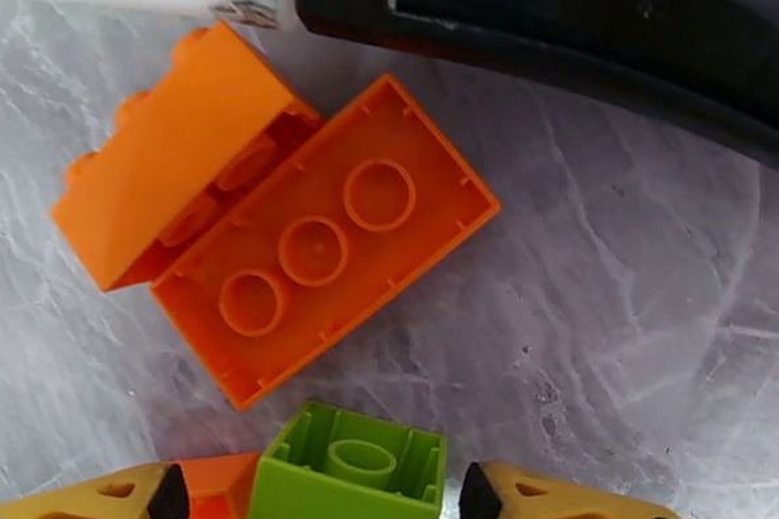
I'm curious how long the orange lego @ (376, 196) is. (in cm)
around 6.3 cm
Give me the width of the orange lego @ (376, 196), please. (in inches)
1.2 in, roughly.
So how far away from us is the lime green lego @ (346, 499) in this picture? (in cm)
Its depth is about 8.2 cm.
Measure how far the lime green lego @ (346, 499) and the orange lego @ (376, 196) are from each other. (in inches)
It's about 2.1 in.
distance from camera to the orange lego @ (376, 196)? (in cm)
I'd estimate 10.1 cm.
